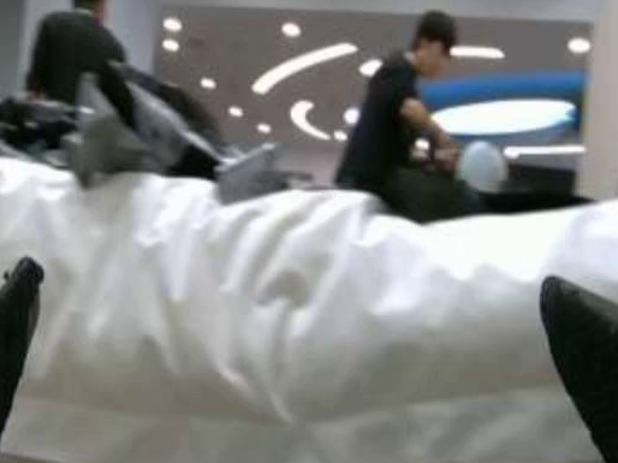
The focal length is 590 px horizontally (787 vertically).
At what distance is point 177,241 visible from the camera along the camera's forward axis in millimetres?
472

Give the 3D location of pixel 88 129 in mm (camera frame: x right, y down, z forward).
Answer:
(-190, -66, 495)

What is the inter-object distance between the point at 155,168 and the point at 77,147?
69 mm

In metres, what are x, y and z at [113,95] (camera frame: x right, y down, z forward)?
(-0.171, -0.089, 0.507)

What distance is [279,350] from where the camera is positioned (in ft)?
1.371

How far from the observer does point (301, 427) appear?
0.411 m

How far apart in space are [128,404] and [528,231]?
310 mm

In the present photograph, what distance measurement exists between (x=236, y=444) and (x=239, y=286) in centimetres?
8.9

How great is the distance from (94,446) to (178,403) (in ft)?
0.253

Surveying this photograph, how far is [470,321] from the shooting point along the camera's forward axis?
394 millimetres

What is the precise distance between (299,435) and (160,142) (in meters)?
0.239

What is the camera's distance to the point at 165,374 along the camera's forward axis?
430mm

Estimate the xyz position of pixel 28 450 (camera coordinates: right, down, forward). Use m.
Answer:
(-0.227, 0.132, 0.442)

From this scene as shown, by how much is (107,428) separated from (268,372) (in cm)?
13.7

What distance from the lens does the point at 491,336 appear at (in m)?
0.390

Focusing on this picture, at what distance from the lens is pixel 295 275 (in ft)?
1.430

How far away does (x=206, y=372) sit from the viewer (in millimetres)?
425

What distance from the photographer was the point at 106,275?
462 millimetres
